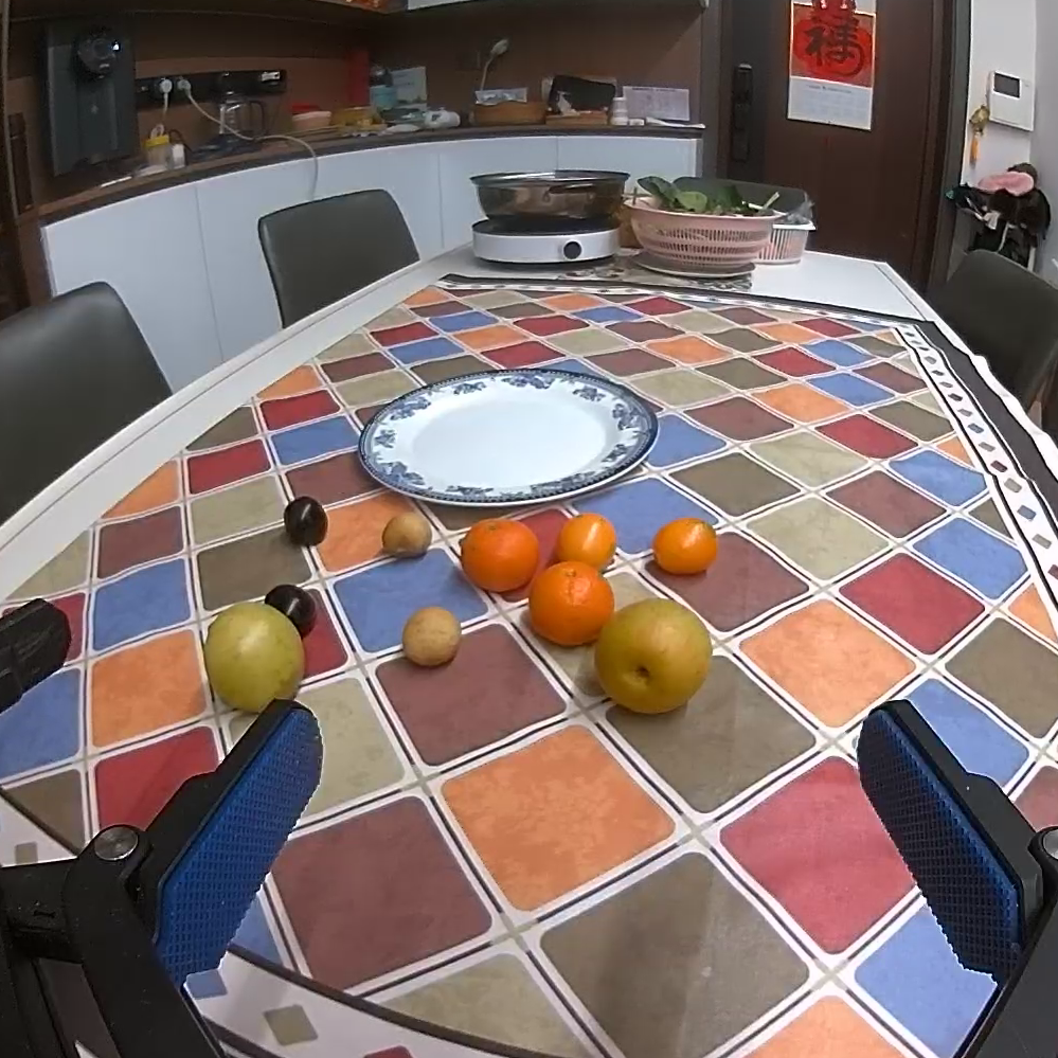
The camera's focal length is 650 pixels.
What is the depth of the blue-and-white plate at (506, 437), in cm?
47.5
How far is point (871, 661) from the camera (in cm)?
29.6
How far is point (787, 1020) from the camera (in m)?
0.16
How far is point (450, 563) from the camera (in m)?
0.36
